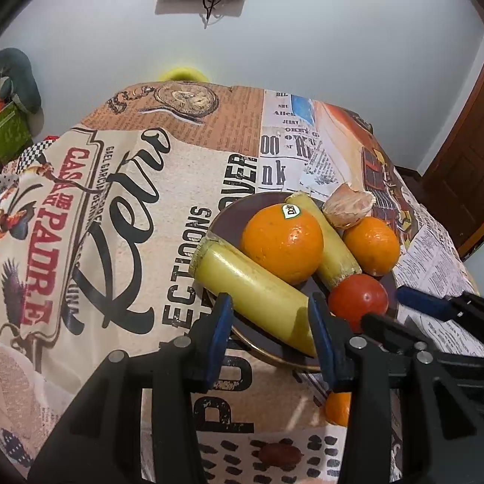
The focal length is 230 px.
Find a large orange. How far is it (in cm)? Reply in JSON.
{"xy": [282, 248], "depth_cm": 16.0}
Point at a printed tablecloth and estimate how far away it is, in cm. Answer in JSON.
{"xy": [86, 224], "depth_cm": 17.6}
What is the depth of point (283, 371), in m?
0.152
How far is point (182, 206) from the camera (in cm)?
23.0
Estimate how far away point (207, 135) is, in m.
0.322
